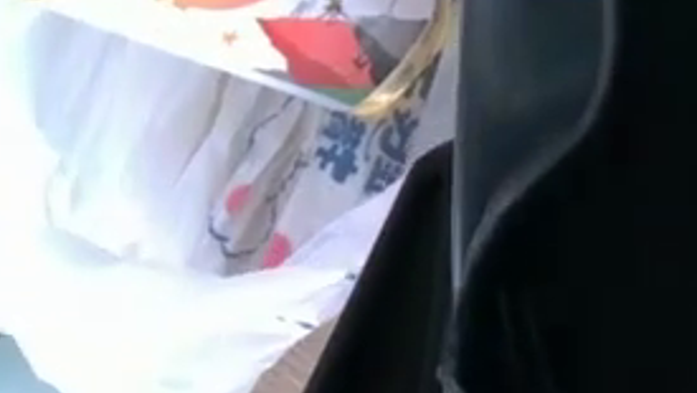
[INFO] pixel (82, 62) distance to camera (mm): 370
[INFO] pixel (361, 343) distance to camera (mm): 90
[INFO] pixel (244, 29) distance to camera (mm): 249
